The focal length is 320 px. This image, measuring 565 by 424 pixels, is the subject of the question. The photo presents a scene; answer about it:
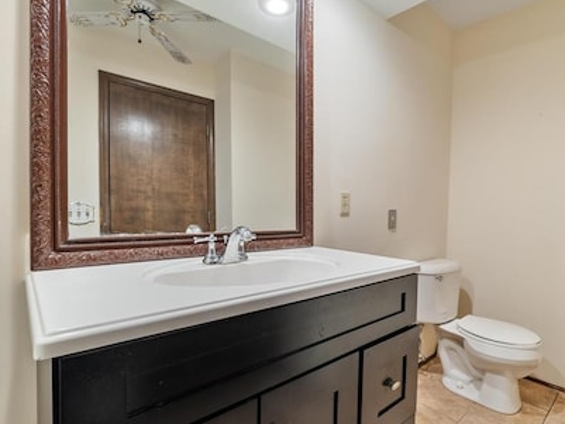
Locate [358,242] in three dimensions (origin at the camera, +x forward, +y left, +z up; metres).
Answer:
(1.53, -0.39, -0.15)

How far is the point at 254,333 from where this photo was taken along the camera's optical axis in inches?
24.6

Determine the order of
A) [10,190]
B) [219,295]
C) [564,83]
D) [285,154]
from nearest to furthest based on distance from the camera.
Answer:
[219,295], [10,190], [285,154], [564,83]

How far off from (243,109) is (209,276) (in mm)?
623

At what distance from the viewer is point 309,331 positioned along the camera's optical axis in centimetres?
71

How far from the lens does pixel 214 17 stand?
1170 mm

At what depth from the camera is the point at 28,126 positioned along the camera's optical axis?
856 millimetres

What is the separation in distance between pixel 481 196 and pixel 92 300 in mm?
2138

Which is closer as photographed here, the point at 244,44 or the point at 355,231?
the point at 244,44

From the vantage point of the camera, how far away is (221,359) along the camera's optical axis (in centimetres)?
59

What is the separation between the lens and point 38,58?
860mm

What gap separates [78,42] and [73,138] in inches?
9.8

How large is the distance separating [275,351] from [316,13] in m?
1.32

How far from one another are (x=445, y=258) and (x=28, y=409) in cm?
216

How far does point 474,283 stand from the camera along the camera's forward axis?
1985 mm

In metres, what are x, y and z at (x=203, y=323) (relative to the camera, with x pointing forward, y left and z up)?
(0.57, 0.12, -0.19)

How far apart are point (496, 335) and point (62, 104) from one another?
1.91m

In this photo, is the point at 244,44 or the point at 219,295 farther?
the point at 244,44

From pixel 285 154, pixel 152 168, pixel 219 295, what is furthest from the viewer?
pixel 285 154

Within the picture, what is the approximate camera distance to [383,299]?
867mm

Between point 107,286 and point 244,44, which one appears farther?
point 244,44

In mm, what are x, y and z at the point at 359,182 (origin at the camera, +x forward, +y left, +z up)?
(1527, -396, 143)

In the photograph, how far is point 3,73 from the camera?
83 cm
